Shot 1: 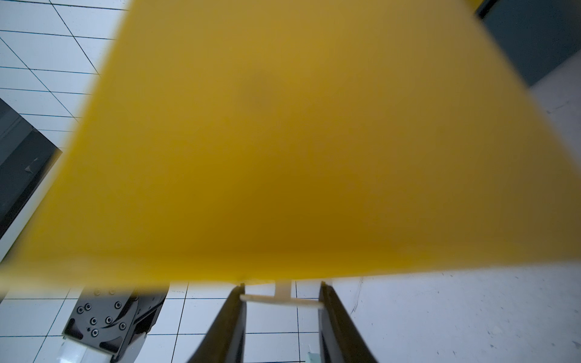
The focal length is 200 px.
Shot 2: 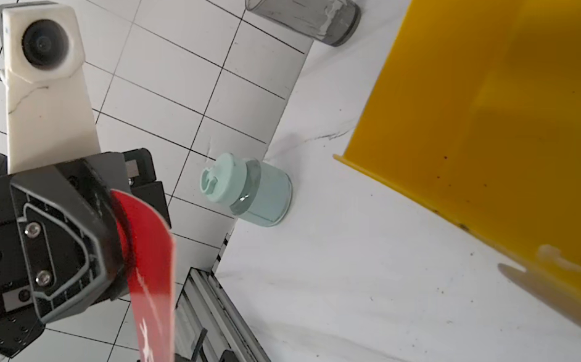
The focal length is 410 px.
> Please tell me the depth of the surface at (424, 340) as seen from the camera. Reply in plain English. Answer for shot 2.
The range from the camera to the surface at (424, 340) is 39.5 centimeters.
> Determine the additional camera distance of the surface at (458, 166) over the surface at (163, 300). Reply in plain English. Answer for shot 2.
The camera's distance to the surface at (458, 166) is greater than its distance to the surface at (163, 300) by 14.9 centimeters.
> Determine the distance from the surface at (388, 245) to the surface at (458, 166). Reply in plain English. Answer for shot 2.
The surface at (388, 245) and the surface at (458, 166) are 21.8 centimeters apart.
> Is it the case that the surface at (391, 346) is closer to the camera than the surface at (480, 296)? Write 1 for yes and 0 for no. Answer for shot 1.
0
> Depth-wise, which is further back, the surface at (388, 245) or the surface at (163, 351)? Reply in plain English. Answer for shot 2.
As for the surface at (388, 245) and the surface at (163, 351), the farther away is the surface at (388, 245).
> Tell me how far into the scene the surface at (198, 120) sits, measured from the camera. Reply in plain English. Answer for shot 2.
The surface at (198, 120) appears at a camera distance of 70.2 centimeters.
